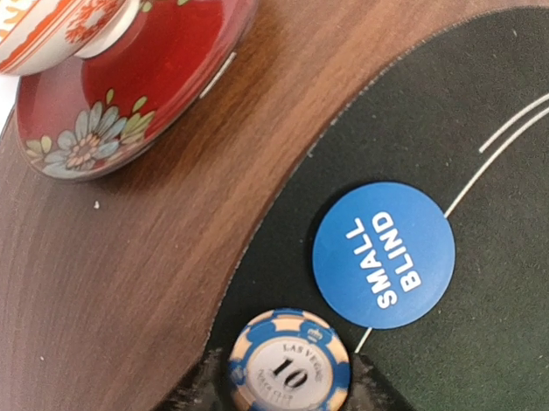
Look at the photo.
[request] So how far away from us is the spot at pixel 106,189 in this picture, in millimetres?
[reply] About 123 millimetres.
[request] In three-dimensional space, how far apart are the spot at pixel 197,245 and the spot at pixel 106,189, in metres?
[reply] 0.055 metres or so.
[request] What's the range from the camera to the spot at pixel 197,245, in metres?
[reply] That's 0.110 metres.
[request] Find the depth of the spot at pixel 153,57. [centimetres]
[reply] Around 11.8 centimetres.
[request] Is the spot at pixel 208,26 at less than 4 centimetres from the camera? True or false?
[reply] False
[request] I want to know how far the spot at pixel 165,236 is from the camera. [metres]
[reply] About 0.113 metres from the camera.
